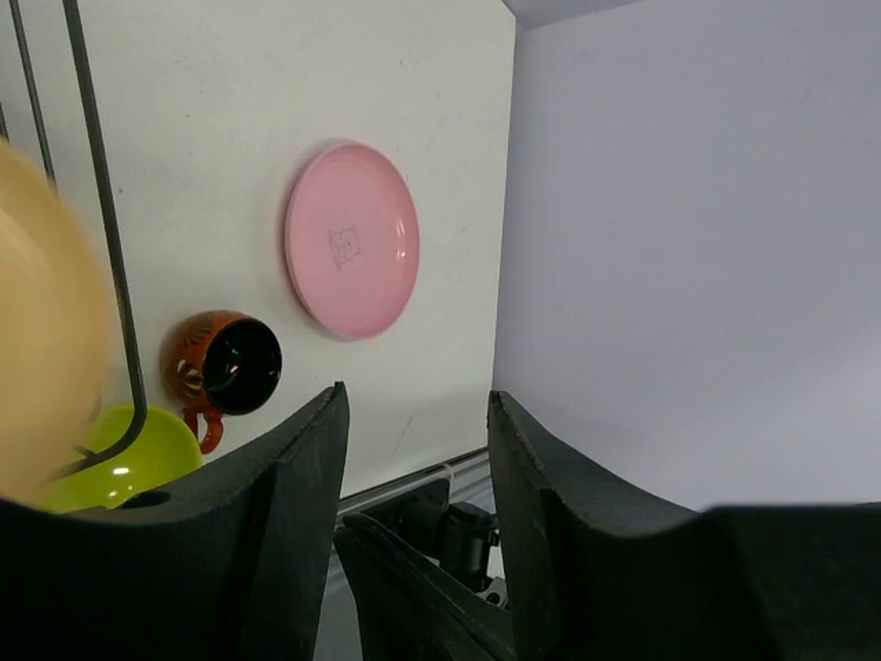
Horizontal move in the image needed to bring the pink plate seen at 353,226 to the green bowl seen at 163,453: left.
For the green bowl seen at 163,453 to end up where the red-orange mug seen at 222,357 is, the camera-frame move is 1.8 cm right, 6.5 cm up and 5.9 cm forward.
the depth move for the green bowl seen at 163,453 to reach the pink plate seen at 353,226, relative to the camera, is farther
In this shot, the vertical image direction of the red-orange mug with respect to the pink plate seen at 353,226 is down.
